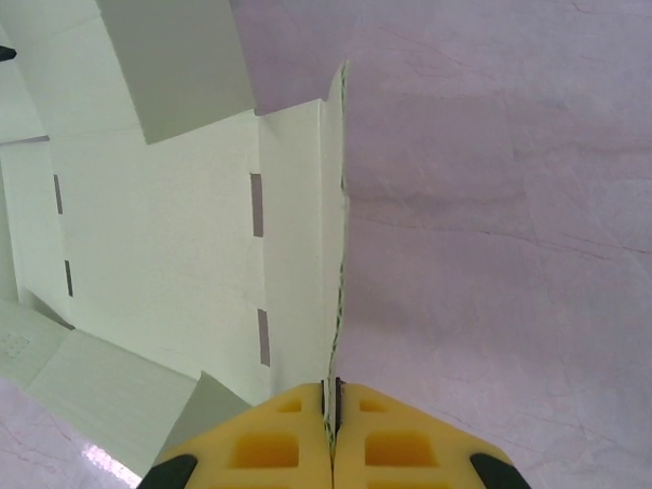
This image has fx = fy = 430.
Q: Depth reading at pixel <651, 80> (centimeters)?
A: 21.2 cm
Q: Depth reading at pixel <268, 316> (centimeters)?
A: 13.6 cm
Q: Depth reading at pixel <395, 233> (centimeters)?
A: 21.7 cm
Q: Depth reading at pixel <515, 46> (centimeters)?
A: 23.1 cm
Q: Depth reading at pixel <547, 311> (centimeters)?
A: 19.2 cm
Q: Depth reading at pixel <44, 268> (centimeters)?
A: 22.9 cm
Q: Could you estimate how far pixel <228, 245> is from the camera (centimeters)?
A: 14.4 cm
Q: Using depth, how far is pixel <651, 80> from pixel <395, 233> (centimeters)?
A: 14.9 cm
